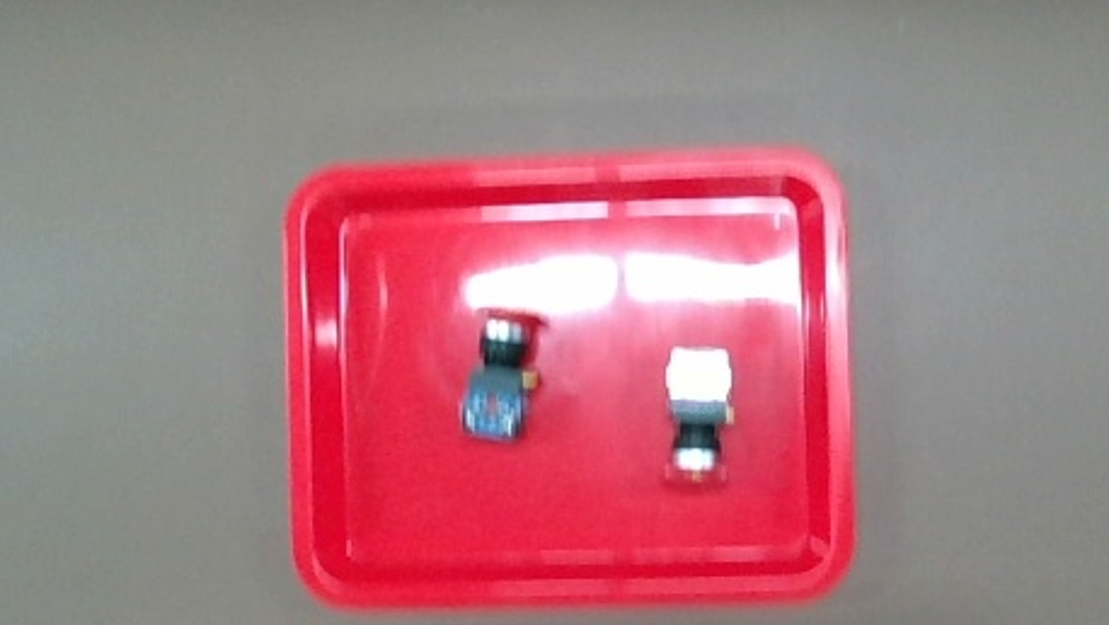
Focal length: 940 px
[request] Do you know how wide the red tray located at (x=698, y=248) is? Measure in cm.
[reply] Close to 33.1 centimetres.
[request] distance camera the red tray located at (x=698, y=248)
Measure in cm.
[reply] Roughly 57.2 centimetres.
